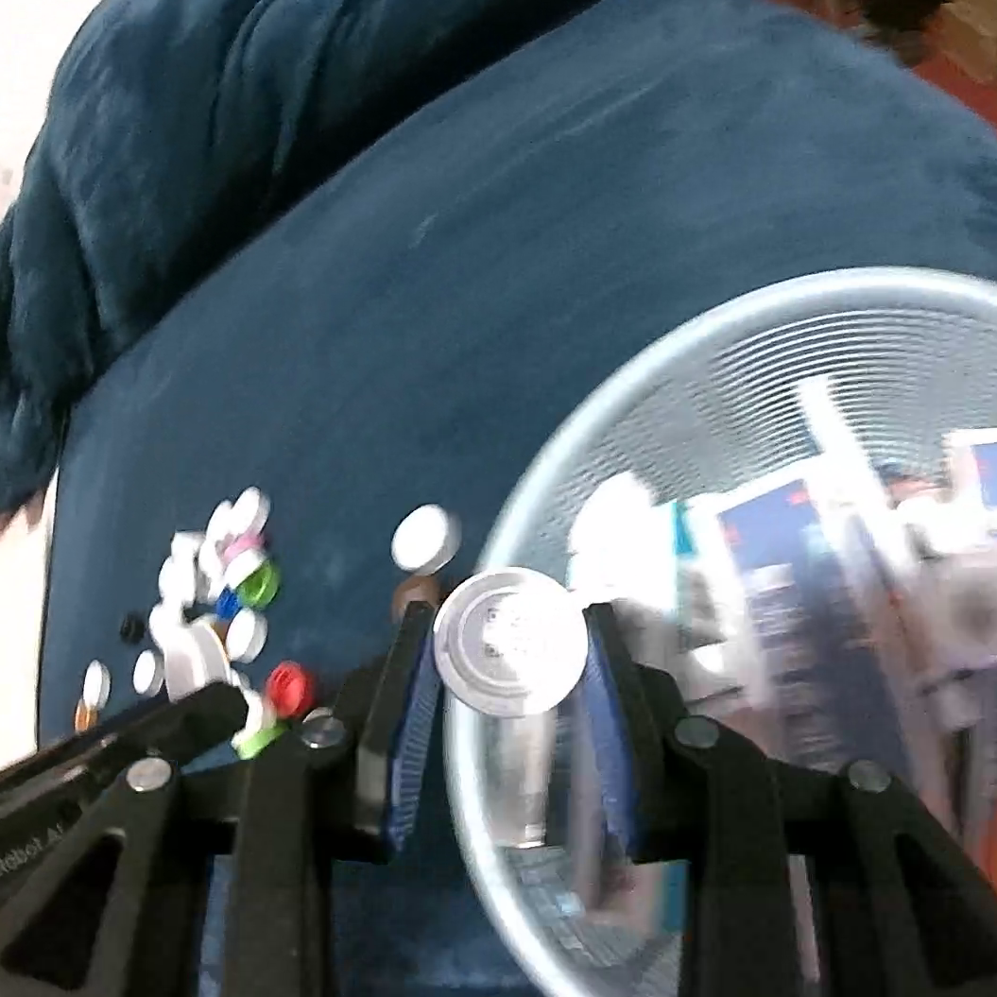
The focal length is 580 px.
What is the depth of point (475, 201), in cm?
36.4
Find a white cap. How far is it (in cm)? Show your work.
Position in the image: (423, 545)
Endpoints: (399, 567), (450, 516)
Size in pixels = √((450 − 399)² + (567 − 516)²) = 72 px
Physical size ≈ 3.6 cm
Distance from the camera = focal length × physical size ÷ size in pixels = 580 × 3.6 ÷ 72 = 29.0 cm
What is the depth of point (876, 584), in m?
0.108
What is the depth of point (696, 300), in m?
0.257
